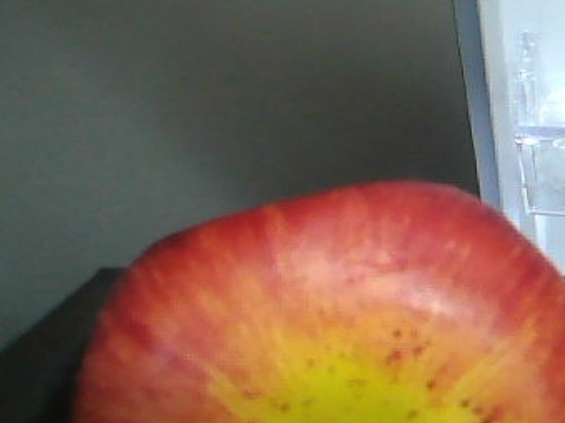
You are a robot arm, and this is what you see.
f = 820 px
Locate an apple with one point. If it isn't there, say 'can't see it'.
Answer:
column 347, row 385
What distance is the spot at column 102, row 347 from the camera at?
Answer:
approximately 9.2 cm
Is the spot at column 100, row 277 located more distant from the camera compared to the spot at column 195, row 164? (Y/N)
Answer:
N
